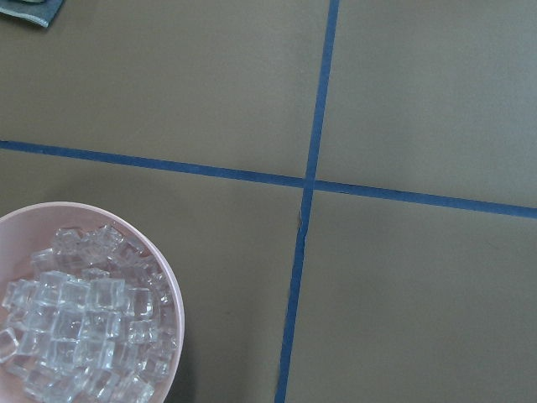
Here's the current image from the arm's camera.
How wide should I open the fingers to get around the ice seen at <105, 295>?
About 1.1 inches.
